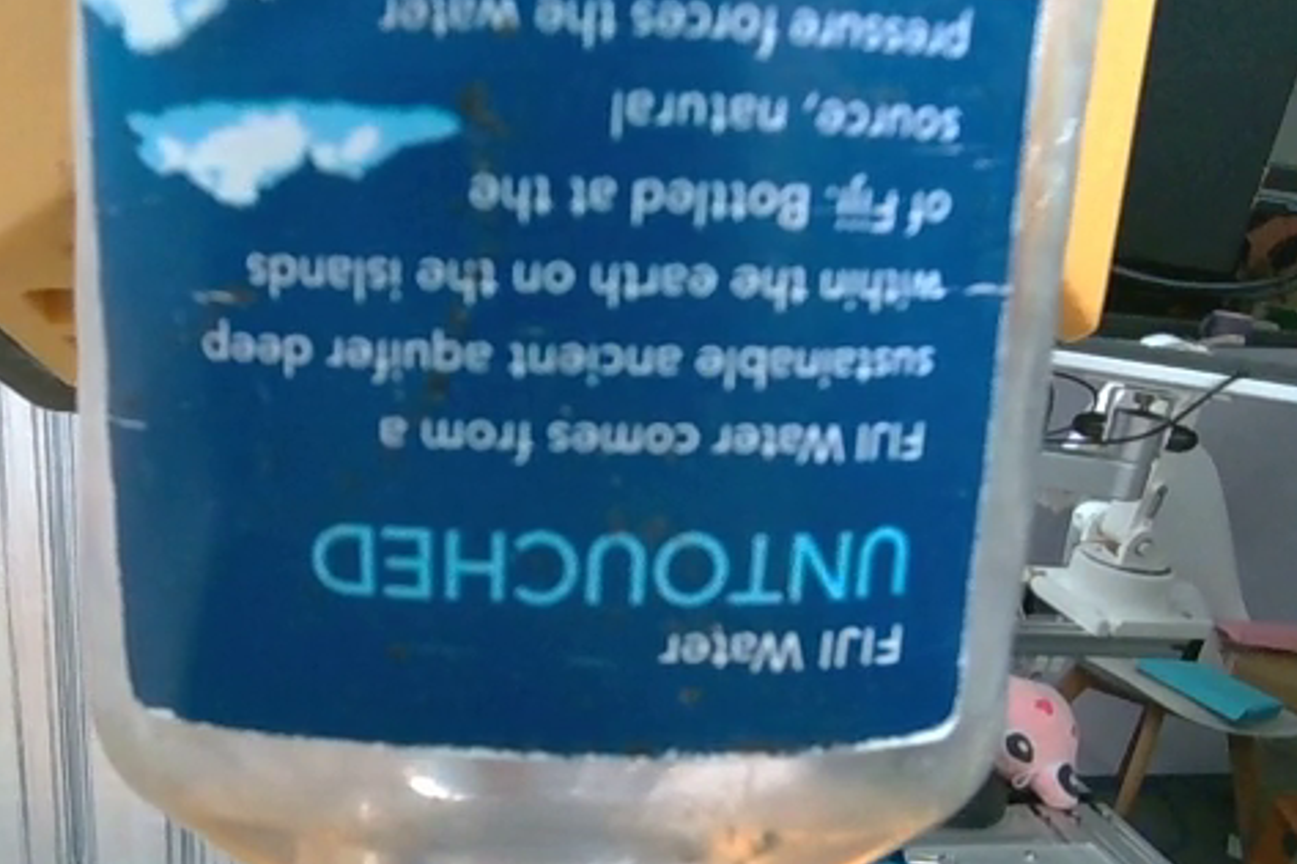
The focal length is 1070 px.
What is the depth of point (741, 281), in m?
0.049
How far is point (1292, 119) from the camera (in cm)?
74.8
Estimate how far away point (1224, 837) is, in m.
2.204
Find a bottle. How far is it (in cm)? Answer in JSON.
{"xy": [566, 261], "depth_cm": 4.8}
